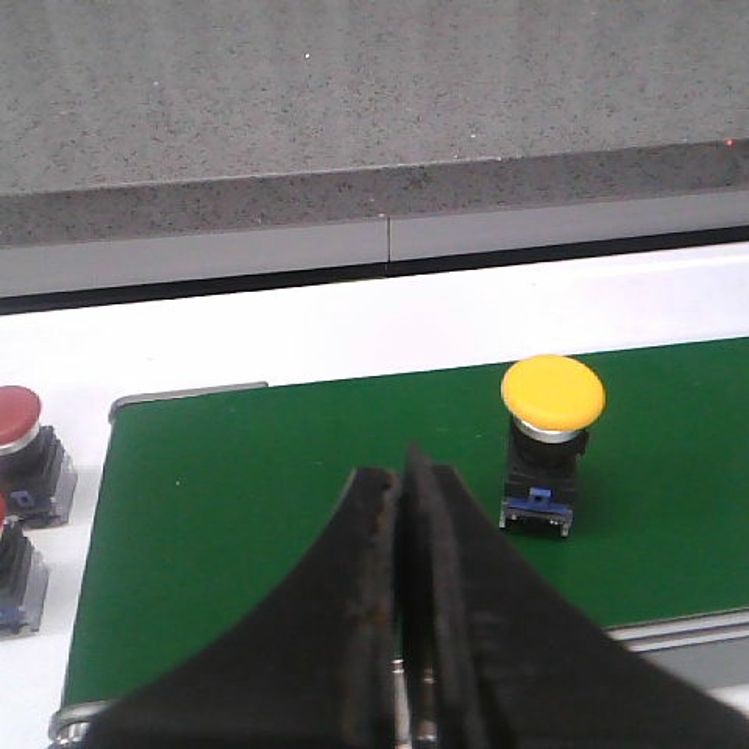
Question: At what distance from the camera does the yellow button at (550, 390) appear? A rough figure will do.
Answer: It's about 12 in away.

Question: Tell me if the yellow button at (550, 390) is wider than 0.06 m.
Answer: no

